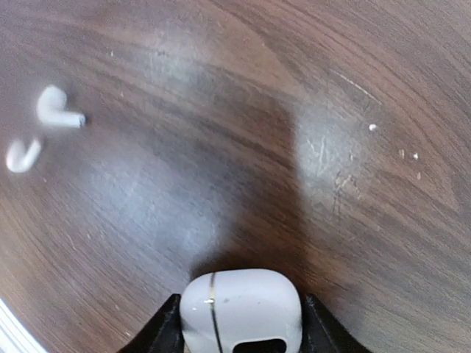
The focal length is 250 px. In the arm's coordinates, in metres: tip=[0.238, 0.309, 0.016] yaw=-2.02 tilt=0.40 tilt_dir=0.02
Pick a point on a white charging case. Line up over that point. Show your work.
White charging case: at (231, 309)
Where the gripper would land: (243, 308)
Gap right in the picture ≈ 0.000 m
Gap up in the picture ≈ 0.010 m
Picture right, in the arm's axes = (cos(yaw), sin(yaw)) = (cos(-2.02), sin(-2.02)) = (-0.434, -0.901)
Picture up, in the arm's axes = (-sin(yaw), cos(yaw)) = (0.901, -0.434)
Move = gap right × picture right + gap up × picture up = 0.000 × (-0.434, -0.901) + 0.010 × (0.901, -0.434) = (0.009, -0.004) m
New position = tip + move = (0.238, 0.309) + (0.009, -0.004) = (0.247, 0.305) m
Length of the move = √(0.009² + (-0.004)²) = 0.010 m
Lined up to begin with (within 0.02 m)? 0.010 < 0.02, so yes
